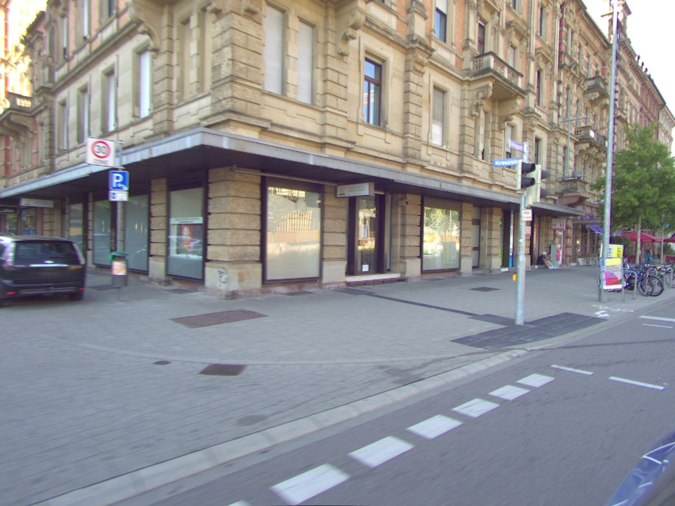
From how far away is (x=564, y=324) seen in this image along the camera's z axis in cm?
838

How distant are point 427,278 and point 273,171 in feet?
25.3

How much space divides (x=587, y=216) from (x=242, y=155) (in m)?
26.9

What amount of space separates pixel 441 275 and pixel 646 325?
336 inches

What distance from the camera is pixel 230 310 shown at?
27.8ft

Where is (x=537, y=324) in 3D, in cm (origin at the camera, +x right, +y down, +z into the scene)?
(391, 135, 838)

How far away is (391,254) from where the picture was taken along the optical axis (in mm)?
15608

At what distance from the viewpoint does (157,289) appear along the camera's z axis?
36.3 feet

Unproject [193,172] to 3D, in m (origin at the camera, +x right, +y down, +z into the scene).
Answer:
(-3.83, -2.06, 10.93)

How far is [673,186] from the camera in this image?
21968mm

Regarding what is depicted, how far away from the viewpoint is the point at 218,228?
403 inches

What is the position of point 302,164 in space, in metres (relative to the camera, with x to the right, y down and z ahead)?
(-0.84, -2.01, 9.80)

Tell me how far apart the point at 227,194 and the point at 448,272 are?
422 inches

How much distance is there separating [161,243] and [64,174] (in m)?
4.11

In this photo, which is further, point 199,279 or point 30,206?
point 30,206

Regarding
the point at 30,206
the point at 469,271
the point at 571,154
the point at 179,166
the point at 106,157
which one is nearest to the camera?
the point at 106,157

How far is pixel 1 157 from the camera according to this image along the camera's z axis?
26545 millimetres

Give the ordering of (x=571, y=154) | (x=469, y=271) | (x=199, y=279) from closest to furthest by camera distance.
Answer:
(x=199, y=279)
(x=469, y=271)
(x=571, y=154)

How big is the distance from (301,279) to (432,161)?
7.60 meters

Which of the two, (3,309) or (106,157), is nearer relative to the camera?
(3,309)

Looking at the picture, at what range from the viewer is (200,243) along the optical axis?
36.4 feet

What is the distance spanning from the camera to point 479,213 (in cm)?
2033

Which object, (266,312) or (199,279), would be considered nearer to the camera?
(266,312)
